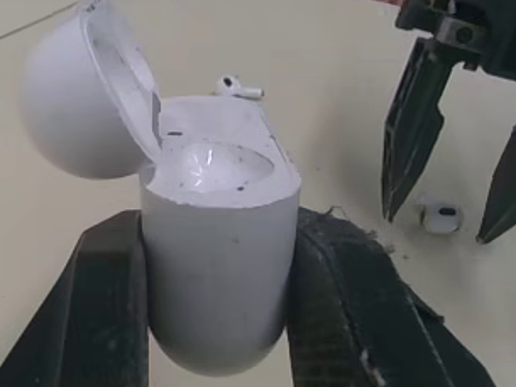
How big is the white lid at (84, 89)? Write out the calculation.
Actual span ≈ 2.0 cm
Edge pixels: (55, 31), (127, 174)
Span in the image = √((127 − 55)² + (174 − 31)²) = 160 px
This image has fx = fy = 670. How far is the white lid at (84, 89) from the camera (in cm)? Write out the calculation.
Distance = focal length × actual span / span in the image = 670 × 2.0 / 160 = 8.4 cm
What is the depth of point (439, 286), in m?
0.254
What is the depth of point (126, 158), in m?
0.083
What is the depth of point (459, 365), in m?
0.064
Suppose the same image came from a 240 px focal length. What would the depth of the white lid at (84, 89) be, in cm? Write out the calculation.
Distance = focal length × actual span / span in the image = 240 × 2.0 / 160 = 3.0 cm
